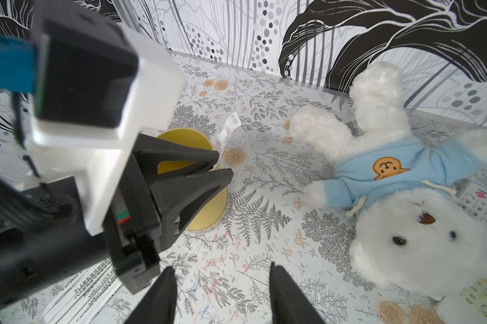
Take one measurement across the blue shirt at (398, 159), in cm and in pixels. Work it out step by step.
Real size ~ 6.7 cm
Opposite edges: (394, 142), (406, 190)
Size in pixels = sqrt((406 - 394)**2 + (190 - 142)**2) = 49 px
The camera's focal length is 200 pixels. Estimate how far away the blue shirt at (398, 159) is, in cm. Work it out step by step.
Distance from the camera = focal length * real size / size in pixels = 200 * 6.7 / 49 = 27.3 cm
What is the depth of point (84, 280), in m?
0.357
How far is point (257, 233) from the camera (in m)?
0.349
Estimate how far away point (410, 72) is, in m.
0.384
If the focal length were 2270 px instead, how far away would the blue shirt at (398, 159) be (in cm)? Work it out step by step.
Distance from the camera = focal length * real size / size in pixels = 2270 * 6.7 / 49 = 310.4 cm
